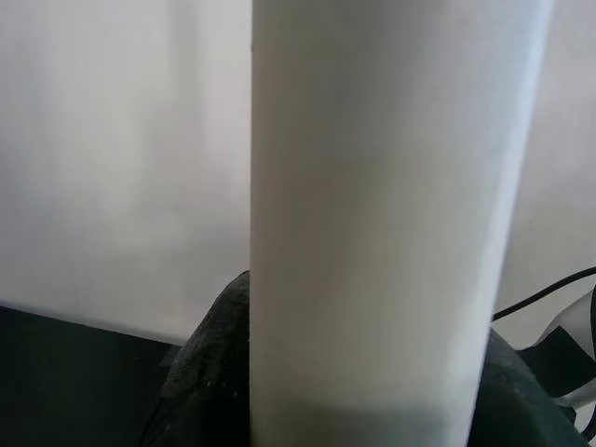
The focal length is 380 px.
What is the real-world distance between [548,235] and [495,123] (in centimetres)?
39.7

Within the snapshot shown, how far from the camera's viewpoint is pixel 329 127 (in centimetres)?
5.3

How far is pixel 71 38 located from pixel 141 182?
0.141m

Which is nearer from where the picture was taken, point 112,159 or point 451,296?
point 451,296

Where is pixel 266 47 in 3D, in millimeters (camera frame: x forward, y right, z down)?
(55, -5, -26)

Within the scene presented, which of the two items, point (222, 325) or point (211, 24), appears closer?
point (222, 325)

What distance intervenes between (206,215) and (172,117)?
103 mm

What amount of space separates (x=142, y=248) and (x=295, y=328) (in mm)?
400

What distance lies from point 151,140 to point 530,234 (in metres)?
0.390

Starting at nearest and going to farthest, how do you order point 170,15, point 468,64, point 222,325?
1. point 468,64
2. point 222,325
3. point 170,15

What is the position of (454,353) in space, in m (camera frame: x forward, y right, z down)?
(0.062, 0.025, 0.021)

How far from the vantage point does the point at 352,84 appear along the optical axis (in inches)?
2.03

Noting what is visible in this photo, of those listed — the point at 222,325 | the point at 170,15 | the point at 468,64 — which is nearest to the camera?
the point at 468,64

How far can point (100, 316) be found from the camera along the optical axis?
457mm

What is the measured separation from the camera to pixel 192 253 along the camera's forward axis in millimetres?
421

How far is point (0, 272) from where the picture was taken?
0.440m

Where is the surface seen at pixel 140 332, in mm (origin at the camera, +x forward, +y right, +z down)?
(464, -198, 133)

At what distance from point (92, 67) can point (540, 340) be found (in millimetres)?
525

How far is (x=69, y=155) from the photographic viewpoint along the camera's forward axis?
1.261 ft

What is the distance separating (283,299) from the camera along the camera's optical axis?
2.41 inches

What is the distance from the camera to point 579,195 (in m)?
0.370

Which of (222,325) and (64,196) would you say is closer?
(222,325)

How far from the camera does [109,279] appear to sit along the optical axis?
0.437 meters
